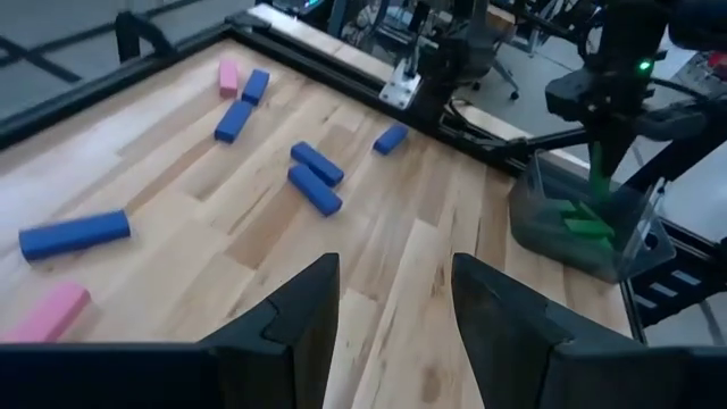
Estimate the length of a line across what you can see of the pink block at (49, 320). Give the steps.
Physical size ~ 2.7 cm
Edges: (36, 307), (61, 333)
Apparent size = sqrt((61 - 36)**2 + (333 - 307)**2) = 36 px
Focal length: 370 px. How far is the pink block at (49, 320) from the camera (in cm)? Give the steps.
Depth = focal length * physical size / apparent size = 370 * 2.7 / 36 = 27.8 cm
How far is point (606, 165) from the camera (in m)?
0.475
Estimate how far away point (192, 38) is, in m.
0.568
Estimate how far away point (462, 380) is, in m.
0.356
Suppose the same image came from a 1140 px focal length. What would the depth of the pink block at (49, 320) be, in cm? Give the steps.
Depth = focal length * physical size / apparent size = 1140 * 2.7 / 36 = 85.5 cm
